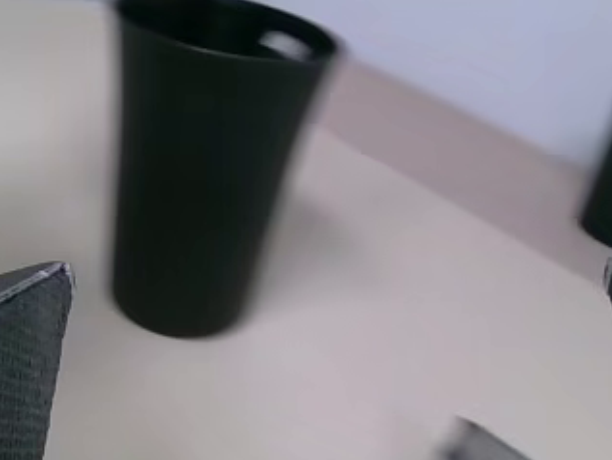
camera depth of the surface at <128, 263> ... 27.7 centimeters.
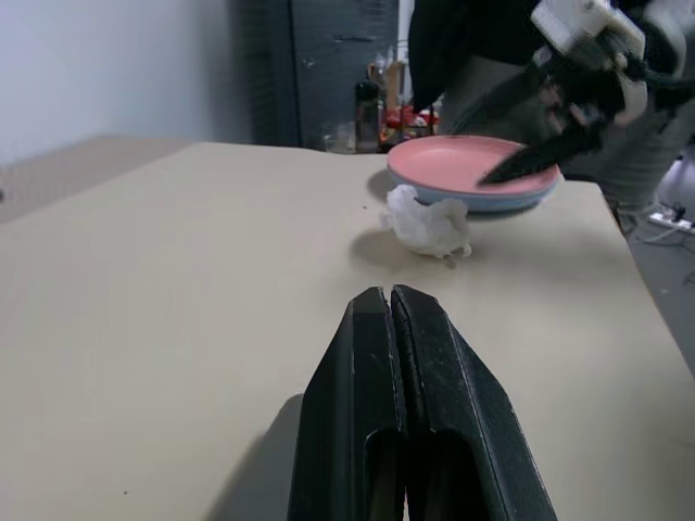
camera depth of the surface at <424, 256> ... 36.1 centimeters.
